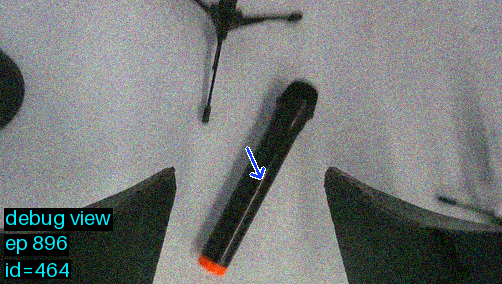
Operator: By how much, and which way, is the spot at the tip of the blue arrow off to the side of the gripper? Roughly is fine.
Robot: 1 centimetre to the right
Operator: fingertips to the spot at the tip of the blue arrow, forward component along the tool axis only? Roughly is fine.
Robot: 7 centimetres
